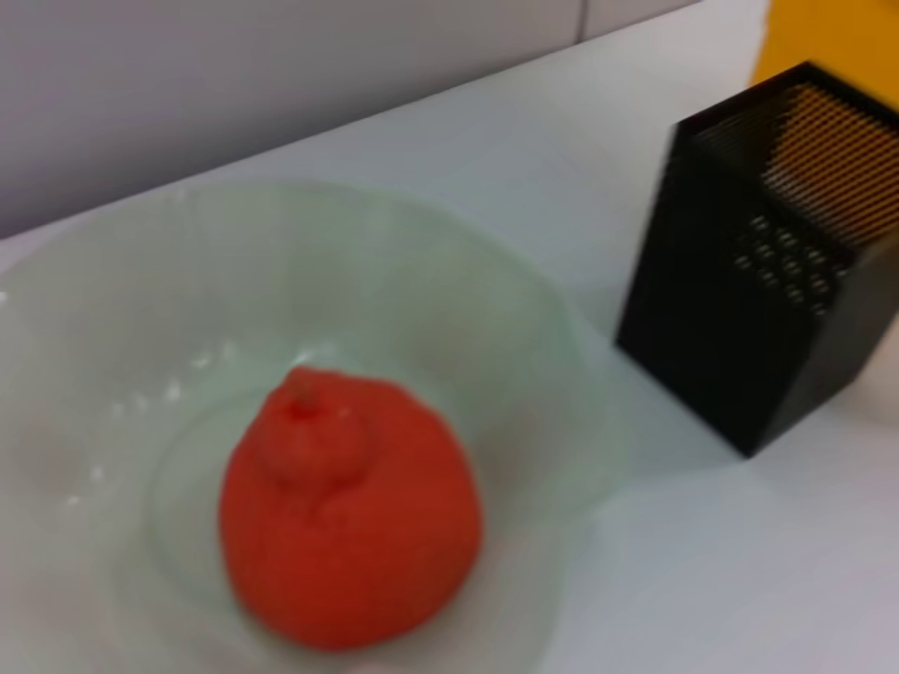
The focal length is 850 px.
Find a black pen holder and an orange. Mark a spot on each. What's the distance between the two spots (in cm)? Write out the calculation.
Black pen holder: at (766, 282), depth ≈ 27.4 cm
Orange: at (350, 520), depth ≈ 24.8 cm
Gap across the image ≈ 14.8 cm
Depth gap = 27.4 − 24.8 = 2.6 cm
Straight-line distance = √(gap across the image² + depth gap²) = √(14.8² + 2.6²) = 15.0 cm
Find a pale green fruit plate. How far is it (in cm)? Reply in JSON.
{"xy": [534, 323], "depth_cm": 30.5}
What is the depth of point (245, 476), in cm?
26.8
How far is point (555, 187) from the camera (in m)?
0.430
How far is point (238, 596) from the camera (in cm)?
27.7
